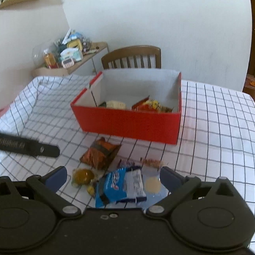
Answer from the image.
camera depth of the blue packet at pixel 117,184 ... 0.255m
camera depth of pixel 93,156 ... 0.321m
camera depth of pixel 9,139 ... 0.100m
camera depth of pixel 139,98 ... 0.523m
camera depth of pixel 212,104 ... 0.451m
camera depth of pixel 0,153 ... 0.419m
